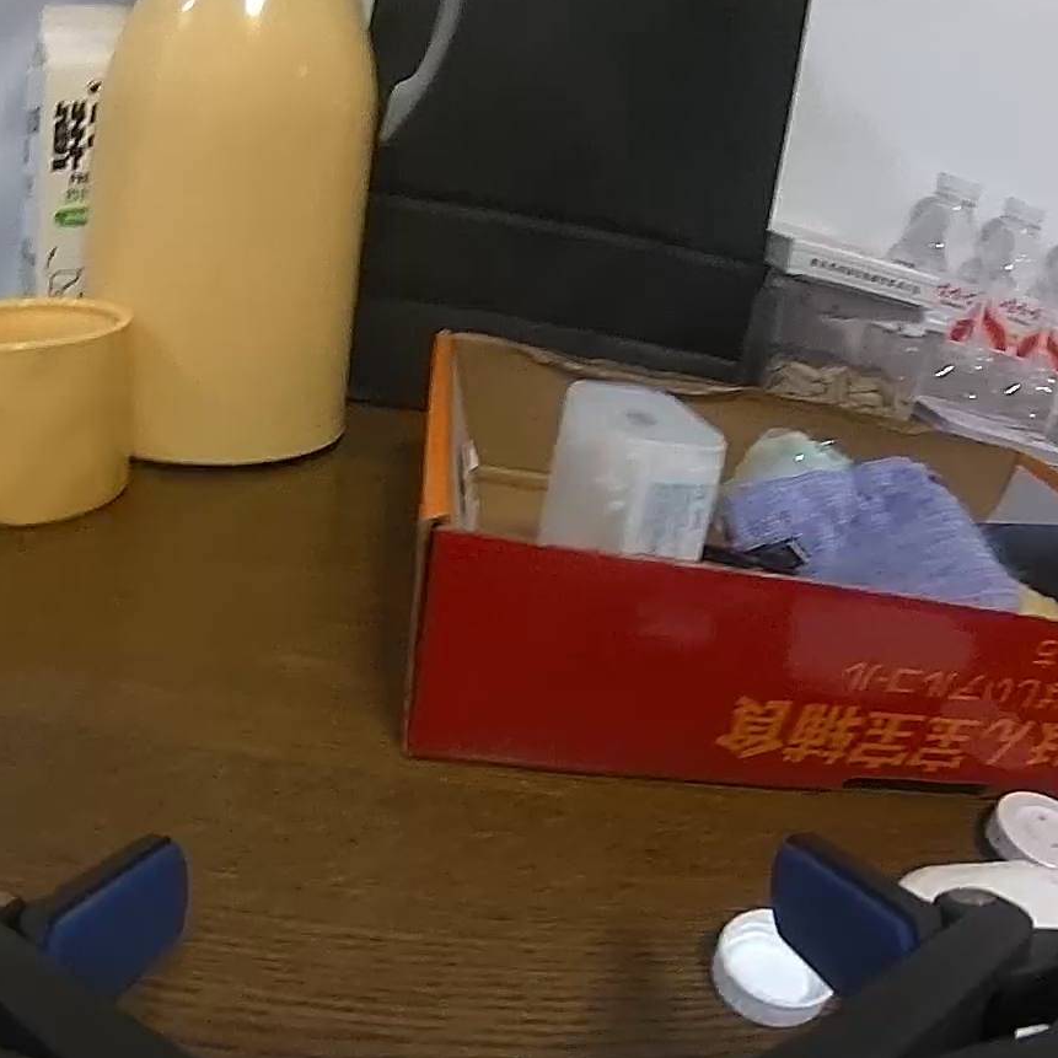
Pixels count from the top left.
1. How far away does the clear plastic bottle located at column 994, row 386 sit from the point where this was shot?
598 mm.
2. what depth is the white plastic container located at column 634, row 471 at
277 mm.
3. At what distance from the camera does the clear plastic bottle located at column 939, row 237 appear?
573 mm.
